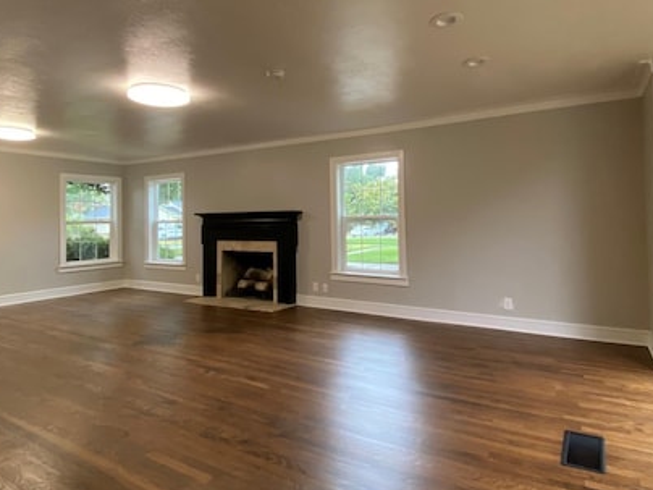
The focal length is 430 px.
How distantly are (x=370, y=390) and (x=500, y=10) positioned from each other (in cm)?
271

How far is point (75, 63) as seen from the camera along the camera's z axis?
322 cm

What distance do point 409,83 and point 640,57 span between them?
1818 millimetres

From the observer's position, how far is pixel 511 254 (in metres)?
4.79

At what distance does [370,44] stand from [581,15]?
132 cm

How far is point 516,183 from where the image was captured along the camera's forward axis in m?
4.72

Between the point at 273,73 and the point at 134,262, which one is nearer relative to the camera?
the point at 273,73

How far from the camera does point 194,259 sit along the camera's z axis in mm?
7776

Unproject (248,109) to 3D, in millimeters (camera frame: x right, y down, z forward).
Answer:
(-850, -1504, 4645)

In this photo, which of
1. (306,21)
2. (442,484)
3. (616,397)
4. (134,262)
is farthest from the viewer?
(134,262)

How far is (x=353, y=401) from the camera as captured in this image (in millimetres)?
3119

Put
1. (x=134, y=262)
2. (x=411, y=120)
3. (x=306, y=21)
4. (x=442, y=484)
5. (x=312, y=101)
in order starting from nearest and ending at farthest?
(x=442, y=484) < (x=306, y=21) < (x=312, y=101) < (x=411, y=120) < (x=134, y=262)

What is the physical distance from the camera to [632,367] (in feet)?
11.9

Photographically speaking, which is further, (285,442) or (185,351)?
(185,351)

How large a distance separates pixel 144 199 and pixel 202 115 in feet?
13.1

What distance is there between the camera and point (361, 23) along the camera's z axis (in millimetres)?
2584

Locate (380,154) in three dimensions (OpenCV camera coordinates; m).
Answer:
(0.73, -1.22, 5.64)

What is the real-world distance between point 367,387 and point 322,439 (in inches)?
32.7

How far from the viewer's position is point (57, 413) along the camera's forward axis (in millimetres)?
3047

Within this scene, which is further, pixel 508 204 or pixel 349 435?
pixel 508 204

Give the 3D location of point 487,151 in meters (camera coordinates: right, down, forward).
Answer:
(1.87, -1.10, 4.87)

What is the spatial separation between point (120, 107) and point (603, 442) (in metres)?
4.92

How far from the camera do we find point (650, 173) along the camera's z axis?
3648mm
